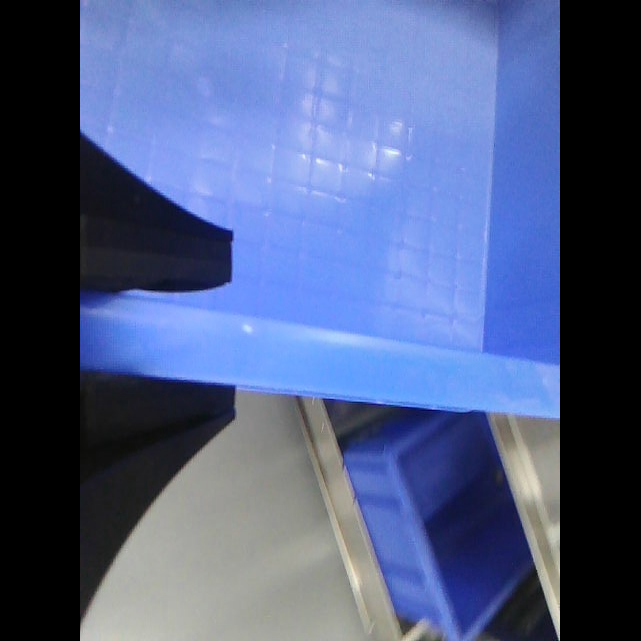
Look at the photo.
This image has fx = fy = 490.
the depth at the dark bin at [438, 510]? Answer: The camera depth at the dark bin at [438, 510] is 1177 mm.
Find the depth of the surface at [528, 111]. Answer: The surface at [528, 111] lies at roughly 324 mm from the camera.
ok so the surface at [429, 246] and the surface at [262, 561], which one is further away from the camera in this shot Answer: Between the surface at [429, 246] and the surface at [262, 561], the one lying at greater depth is the surface at [262, 561].
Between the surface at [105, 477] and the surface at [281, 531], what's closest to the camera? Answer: In this photo, of the surface at [105, 477] and the surface at [281, 531], the one closer to the camera is the surface at [105, 477].
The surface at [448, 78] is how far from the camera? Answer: The depth of the surface at [448, 78] is 341 mm.
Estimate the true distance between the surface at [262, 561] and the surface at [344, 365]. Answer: Taking depth into account, the surface at [262, 561] and the surface at [344, 365] are 1002 mm apart.
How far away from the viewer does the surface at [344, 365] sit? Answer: Seen from the camera, the surface at [344, 365] lies at a depth of 146 mm.
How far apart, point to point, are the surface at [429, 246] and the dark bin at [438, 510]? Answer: Measured point to point, the surface at [429, 246] and the dark bin at [438, 510] are 1012 mm apart.
